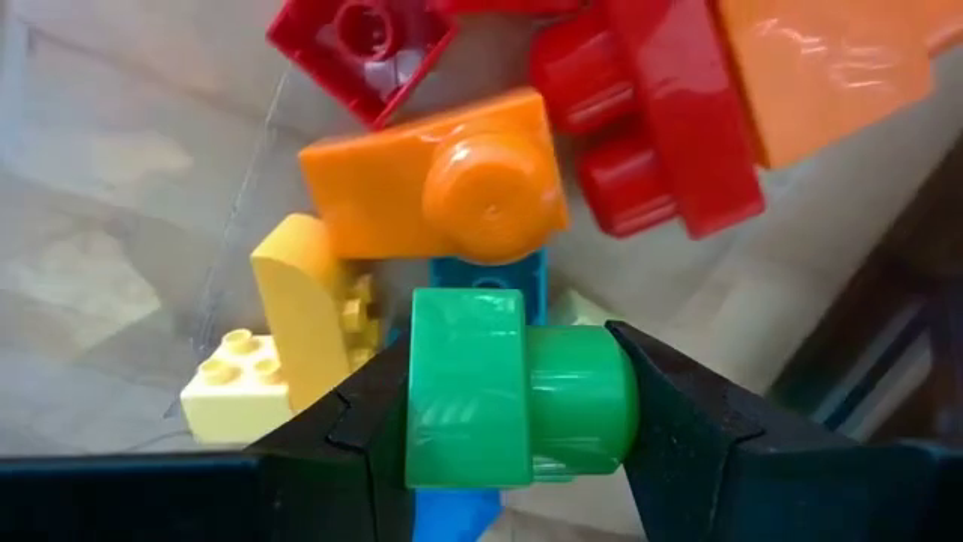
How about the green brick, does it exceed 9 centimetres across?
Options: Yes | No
No
